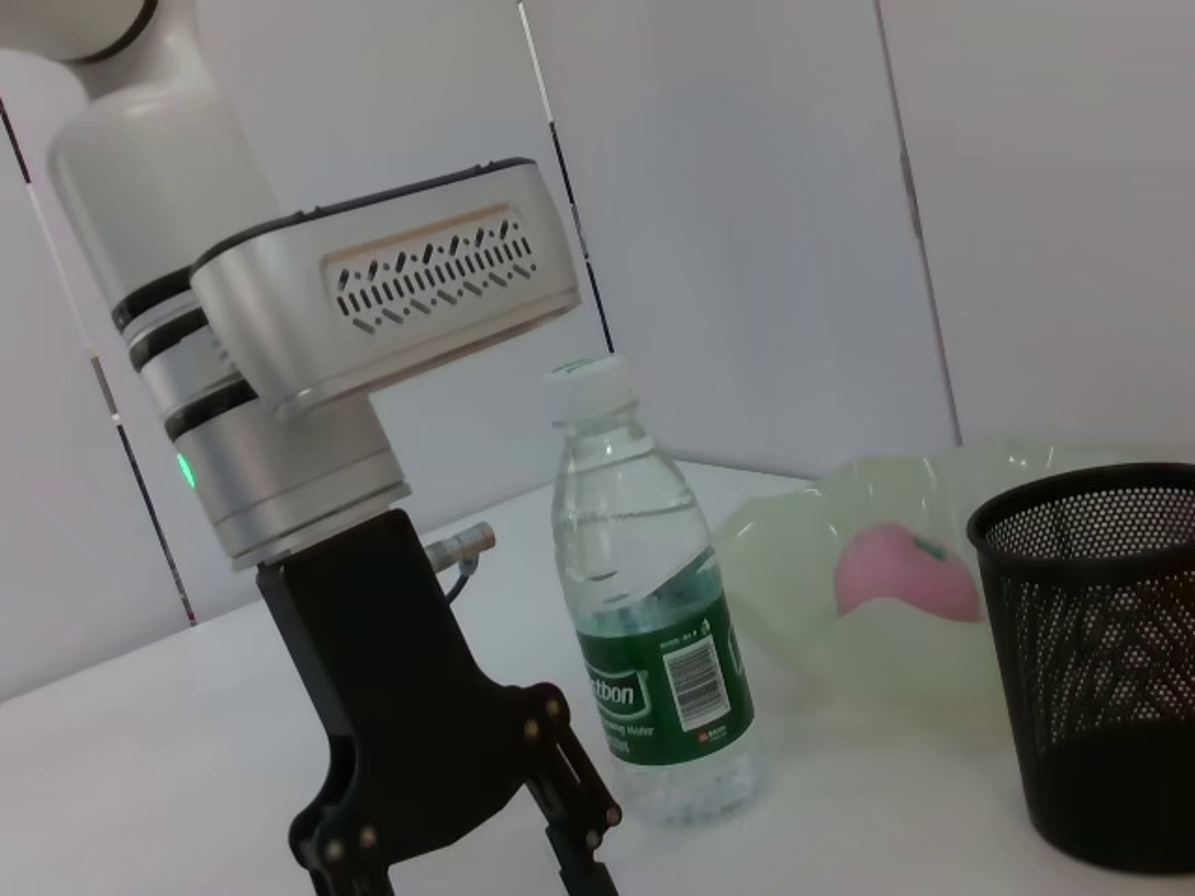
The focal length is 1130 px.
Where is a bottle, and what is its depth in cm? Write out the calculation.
Pixel: (650, 628)
Opposite edges: (586, 363), (702, 819)
Span in pixels = sqrt((702 - 586)**2 + (819 - 363)**2) = 471 px
True span ~ 17.9 cm
Depth = focal length * true span / span in pixels = 1130 * 17.9 / 471 = 42.9 cm
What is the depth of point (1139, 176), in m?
0.526
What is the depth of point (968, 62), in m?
0.587
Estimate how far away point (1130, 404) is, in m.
0.574
